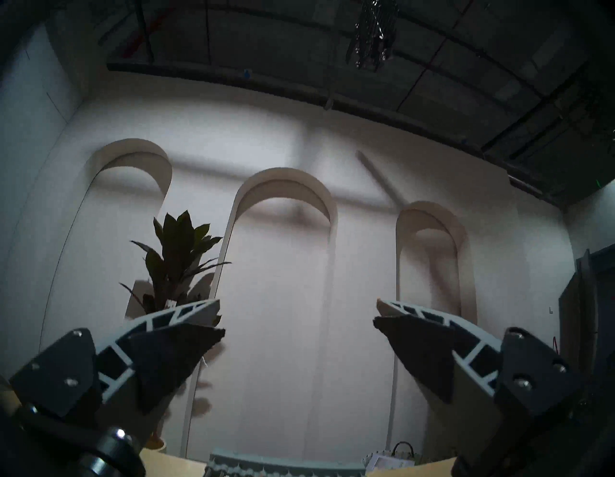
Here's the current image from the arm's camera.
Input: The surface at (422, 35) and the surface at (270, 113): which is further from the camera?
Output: surface at (422, 35)
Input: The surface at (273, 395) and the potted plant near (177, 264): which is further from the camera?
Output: surface at (273, 395)
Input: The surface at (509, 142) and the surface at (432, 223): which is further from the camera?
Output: surface at (509, 142)
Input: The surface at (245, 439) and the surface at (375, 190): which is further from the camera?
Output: surface at (375, 190)
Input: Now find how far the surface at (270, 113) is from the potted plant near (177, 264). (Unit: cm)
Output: 156
